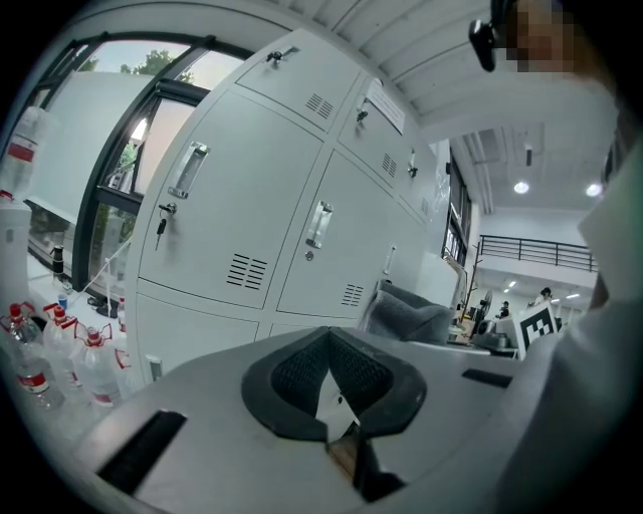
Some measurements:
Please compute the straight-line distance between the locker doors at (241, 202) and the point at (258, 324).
Roughly 261 mm.

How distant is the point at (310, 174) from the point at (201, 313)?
Roughly 380 mm.

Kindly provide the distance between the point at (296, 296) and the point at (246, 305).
Roughly 113 mm.

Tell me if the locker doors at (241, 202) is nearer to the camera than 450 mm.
Yes.

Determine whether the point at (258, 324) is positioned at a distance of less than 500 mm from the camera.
Yes.

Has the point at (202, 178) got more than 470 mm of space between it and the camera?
No.

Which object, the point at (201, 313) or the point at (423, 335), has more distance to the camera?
The point at (201, 313).

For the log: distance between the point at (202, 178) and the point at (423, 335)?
Roughly 418 mm.

